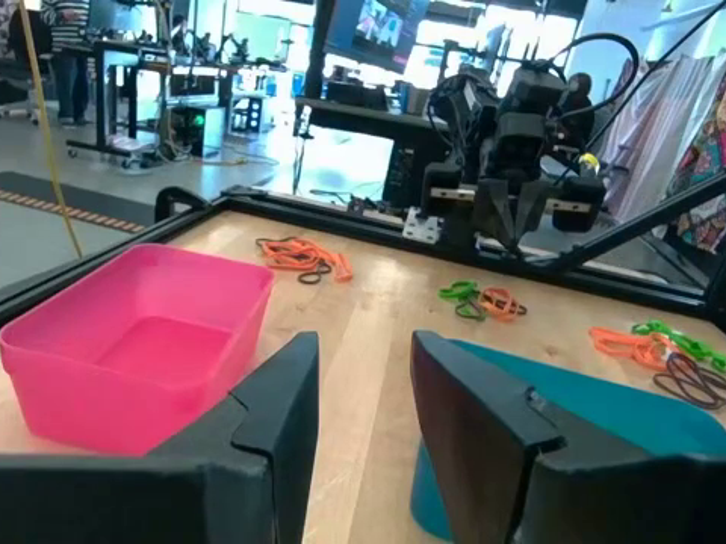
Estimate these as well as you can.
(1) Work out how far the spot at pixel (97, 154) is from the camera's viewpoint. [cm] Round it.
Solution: The depth is 404 cm.
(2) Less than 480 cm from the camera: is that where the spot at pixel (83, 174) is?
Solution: Yes.
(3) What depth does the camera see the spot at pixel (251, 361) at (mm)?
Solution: Somewhere near 405 mm.
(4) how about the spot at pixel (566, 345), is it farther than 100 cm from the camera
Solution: No.
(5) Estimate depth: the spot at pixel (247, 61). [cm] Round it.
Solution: 414 cm, roughly.
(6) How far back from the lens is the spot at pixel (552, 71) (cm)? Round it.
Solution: That's 58 cm.
